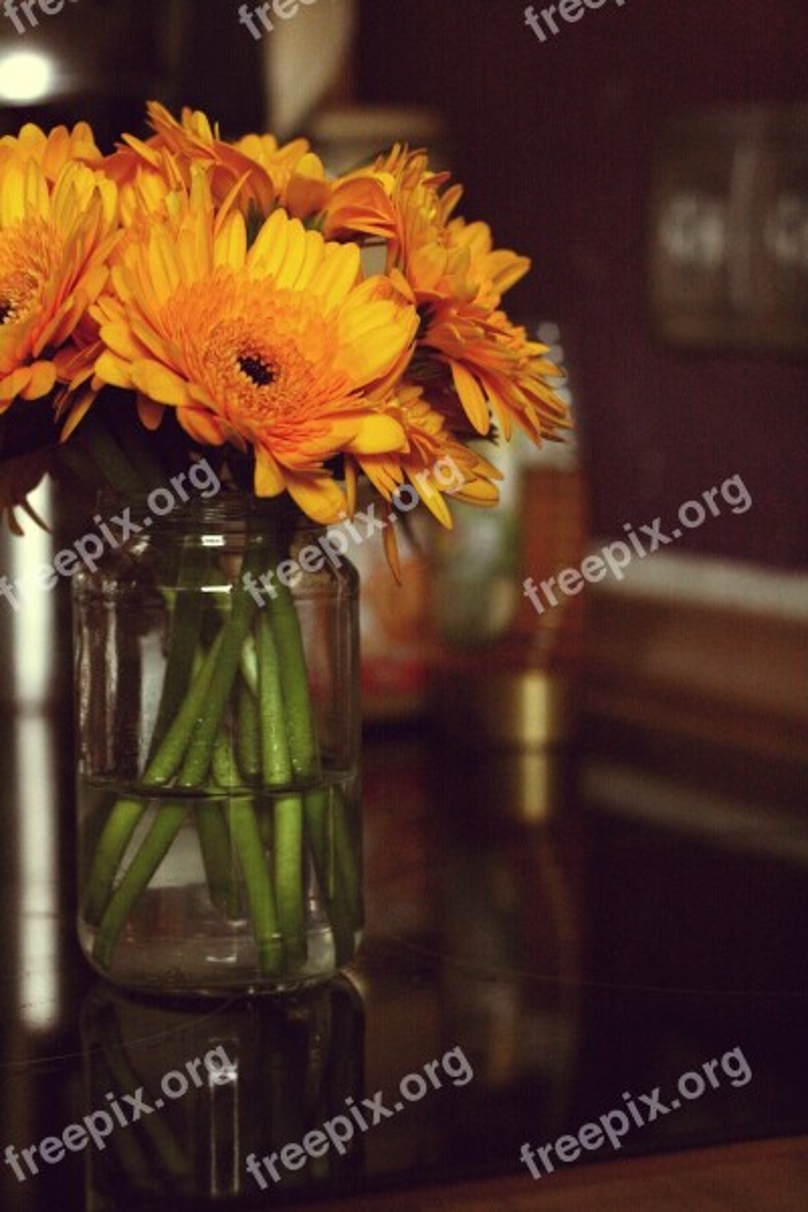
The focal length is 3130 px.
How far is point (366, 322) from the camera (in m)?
0.93
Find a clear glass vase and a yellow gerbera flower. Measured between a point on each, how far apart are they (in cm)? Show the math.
Clear glass vase: at (219, 752), depth ≈ 98.6 cm
Yellow gerbera flower: at (257, 344), depth ≈ 92.3 cm
Difference across the image ≈ 12.4 cm
Depth difference = 98.6 - 92.3 = 6.3 cm
Total distance = √(difference across the image² + depth difference²) = √(12.4² + 6.3²) = 13.9 cm
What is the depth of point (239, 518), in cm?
98.6
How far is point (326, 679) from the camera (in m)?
1.02
